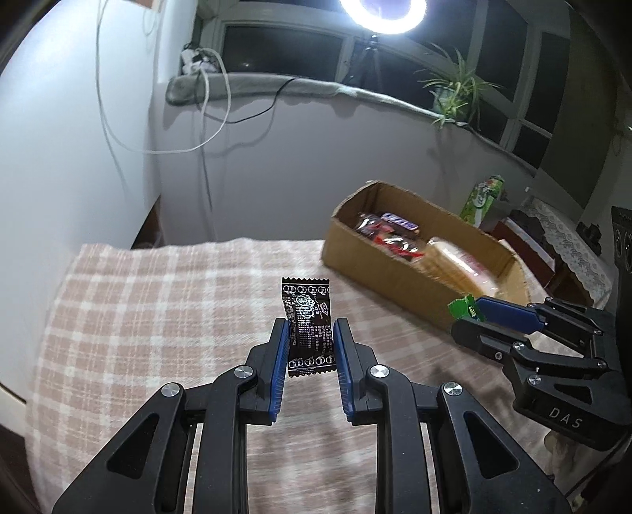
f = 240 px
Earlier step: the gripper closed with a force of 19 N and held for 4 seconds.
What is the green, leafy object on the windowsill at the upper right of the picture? It is a potted plant with long, thin leaves.
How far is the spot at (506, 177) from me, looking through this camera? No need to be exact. about 0.78 metres
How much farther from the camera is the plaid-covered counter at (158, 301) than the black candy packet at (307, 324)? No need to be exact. about 0.09 metres
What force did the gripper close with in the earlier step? 19 N
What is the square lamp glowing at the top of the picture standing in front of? The glowing lamp is round like a ring, not square, and it stands in front of the windows.
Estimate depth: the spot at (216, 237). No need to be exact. about 0.72 metres
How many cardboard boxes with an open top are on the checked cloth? One
